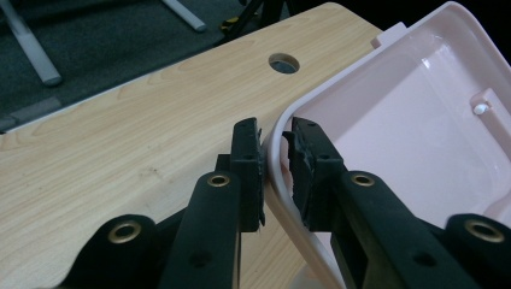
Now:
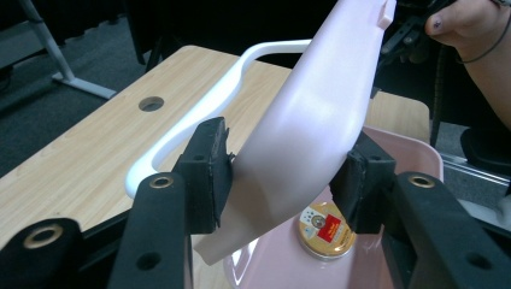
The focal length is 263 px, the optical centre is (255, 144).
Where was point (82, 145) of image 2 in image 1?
[196, 87]
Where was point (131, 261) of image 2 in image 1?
on the gripper
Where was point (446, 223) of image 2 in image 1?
on the gripper
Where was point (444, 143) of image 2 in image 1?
out of view
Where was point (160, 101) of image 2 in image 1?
[295, 64]
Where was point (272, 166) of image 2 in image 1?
moved
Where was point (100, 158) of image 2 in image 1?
[215, 113]
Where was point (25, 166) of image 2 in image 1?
[129, 90]
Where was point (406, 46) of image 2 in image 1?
moved
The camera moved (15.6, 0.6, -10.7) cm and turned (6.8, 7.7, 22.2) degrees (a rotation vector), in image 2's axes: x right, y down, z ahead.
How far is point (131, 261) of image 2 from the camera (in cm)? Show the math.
Same point in image 1: it moves with the camera, so can't triangulate
Depth ≈ 4.9 cm
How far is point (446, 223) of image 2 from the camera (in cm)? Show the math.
Same point in image 1: it moves with the camera, so can't triangulate
Depth ≈ 5.7 cm
